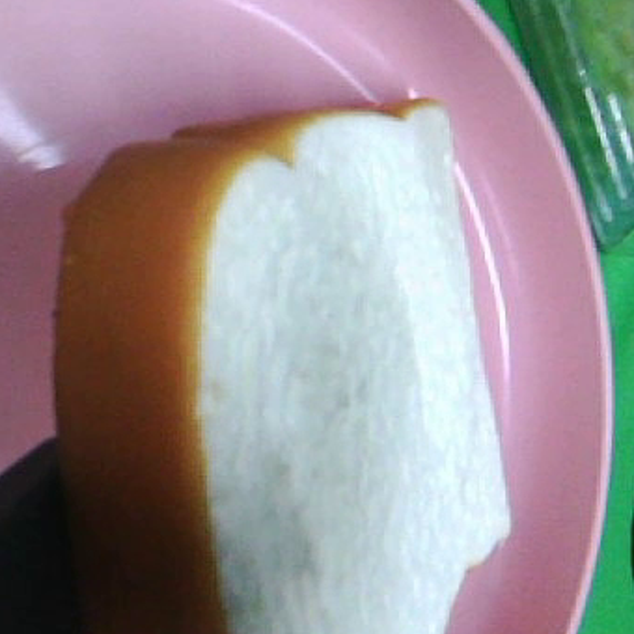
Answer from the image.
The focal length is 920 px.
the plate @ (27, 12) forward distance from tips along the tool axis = 6.4 cm
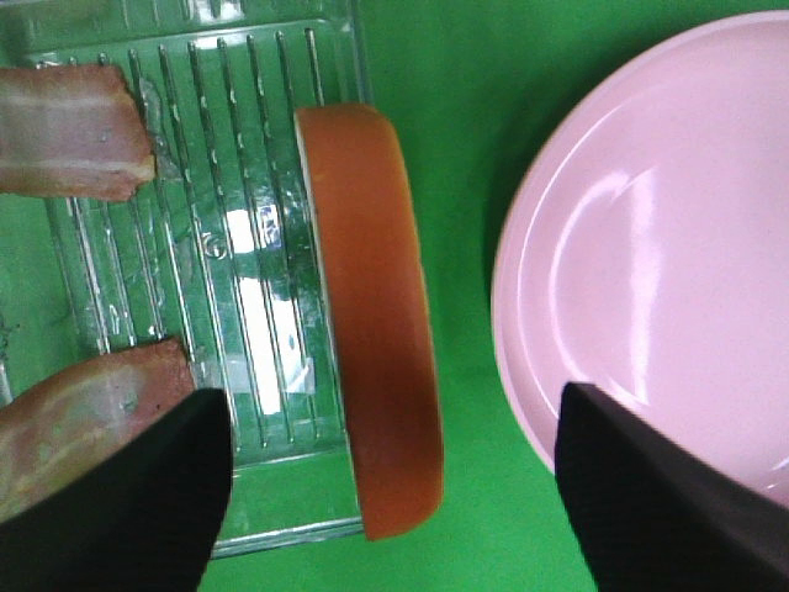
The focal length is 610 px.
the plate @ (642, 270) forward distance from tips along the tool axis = 13.2 cm
